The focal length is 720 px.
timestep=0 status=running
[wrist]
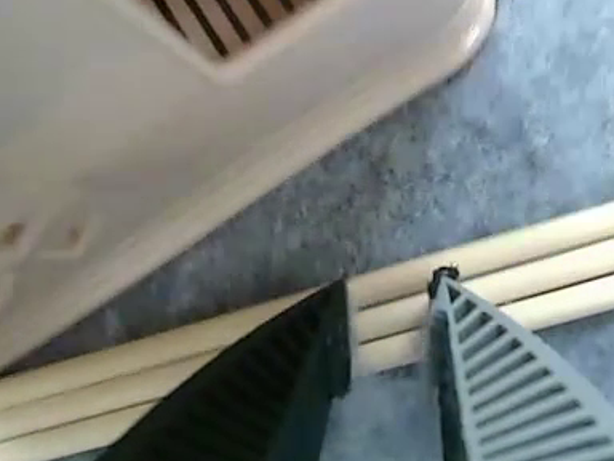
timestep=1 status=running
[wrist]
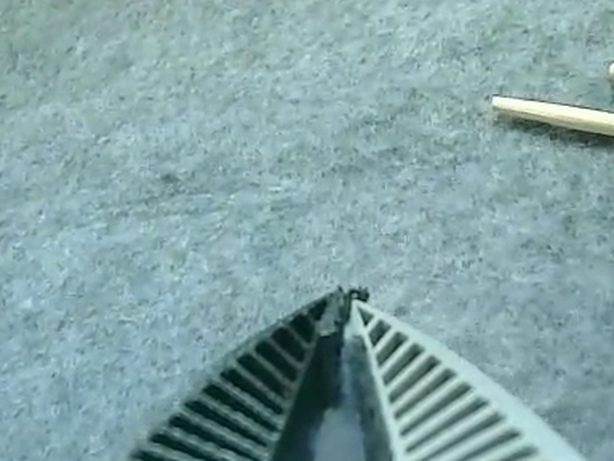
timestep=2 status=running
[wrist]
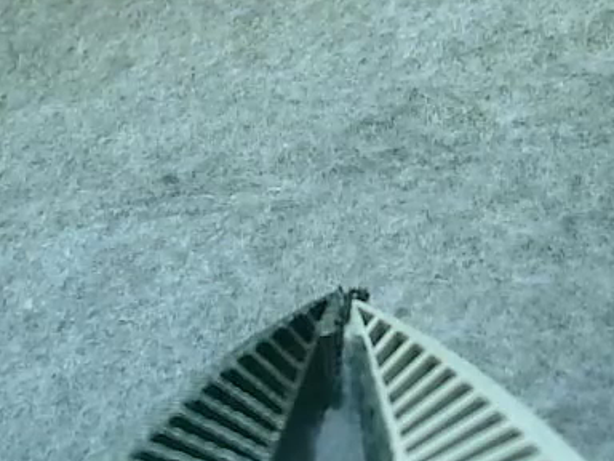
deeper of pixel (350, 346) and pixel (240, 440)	pixel (350, 346)
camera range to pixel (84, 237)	25.0 cm
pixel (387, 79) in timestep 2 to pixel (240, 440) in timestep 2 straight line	15.5 cm
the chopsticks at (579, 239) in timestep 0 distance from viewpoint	12.6 cm
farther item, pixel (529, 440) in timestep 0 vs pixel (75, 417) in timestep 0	pixel (75, 417) in timestep 0
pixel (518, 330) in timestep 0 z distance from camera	11.1 cm
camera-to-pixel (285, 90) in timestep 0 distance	10.4 cm
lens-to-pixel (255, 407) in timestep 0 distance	10.2 cm
